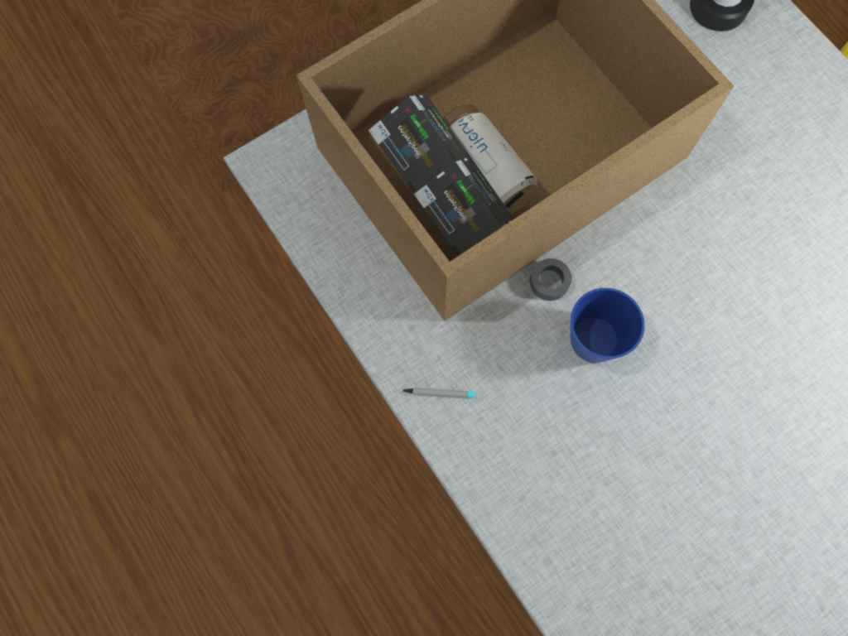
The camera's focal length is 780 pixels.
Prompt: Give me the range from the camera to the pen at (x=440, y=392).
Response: Relative to the camera, the pen at (x=440, y=392) sits at a depth of 95.0 cm.

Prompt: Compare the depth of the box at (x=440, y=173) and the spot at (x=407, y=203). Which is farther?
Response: Seen from the camera, of the box at (x=440, y=173) and the spot at (x=407, y=203) the further one is the spot at (x=407, y=203).

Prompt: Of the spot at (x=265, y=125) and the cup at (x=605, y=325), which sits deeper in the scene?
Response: Ranking the spot at (x=265, y=125) and the cup at (x=605, y=325) by depth, the farther comes out as the spot at (x=265, y=125).

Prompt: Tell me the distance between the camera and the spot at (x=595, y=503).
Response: The camera is separated from the spot at (x=595, y=503) by 91.9 cm.

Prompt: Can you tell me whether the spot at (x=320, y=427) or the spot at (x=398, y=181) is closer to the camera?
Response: Of the spot at (x=398, y=181) and the spot at (x=320, y=427), the one nearer the lens is the spot at (x=398, y=181).

